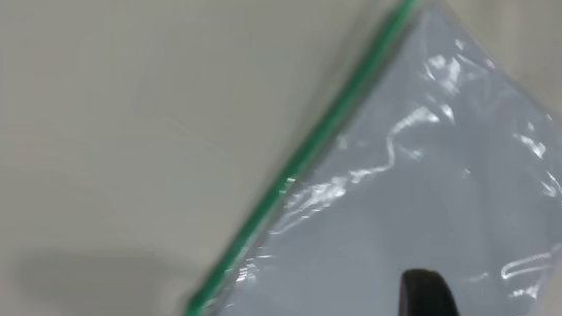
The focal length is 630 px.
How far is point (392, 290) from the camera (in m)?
0.494
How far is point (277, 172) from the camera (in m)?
0.483
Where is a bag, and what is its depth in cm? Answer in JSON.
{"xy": [411, 205], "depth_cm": 50.9}
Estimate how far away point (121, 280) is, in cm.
45.2
